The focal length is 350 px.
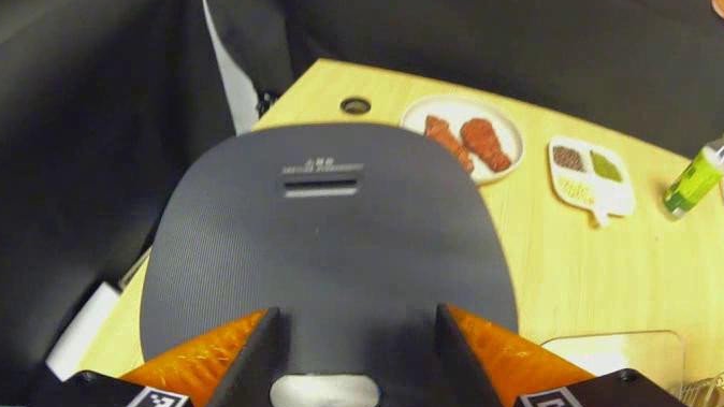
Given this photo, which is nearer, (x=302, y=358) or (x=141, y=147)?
(x=302, y=358)

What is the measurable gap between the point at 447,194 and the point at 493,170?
31.1cm

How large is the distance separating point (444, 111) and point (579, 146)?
0.267m

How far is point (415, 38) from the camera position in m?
0.638

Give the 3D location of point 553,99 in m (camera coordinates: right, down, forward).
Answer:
(0.413, -0.243, 0.621)

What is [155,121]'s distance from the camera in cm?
82.5

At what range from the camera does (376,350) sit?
159 millimetres

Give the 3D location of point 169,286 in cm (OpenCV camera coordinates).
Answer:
(-11.7, 6.0, 18.2)

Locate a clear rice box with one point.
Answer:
(617,353)

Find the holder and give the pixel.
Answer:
(704, 395)

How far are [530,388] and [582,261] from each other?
0.402 m

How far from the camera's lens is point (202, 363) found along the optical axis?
0.323 feet

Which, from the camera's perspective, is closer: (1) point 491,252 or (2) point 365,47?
(1) point 491,252

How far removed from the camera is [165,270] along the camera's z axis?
190 millimetres

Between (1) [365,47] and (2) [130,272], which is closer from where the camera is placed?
(1) [365,47]

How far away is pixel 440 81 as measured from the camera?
0.713 metres

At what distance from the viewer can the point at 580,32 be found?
464 millimetres

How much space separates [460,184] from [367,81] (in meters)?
0.527

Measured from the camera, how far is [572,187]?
0.464 m
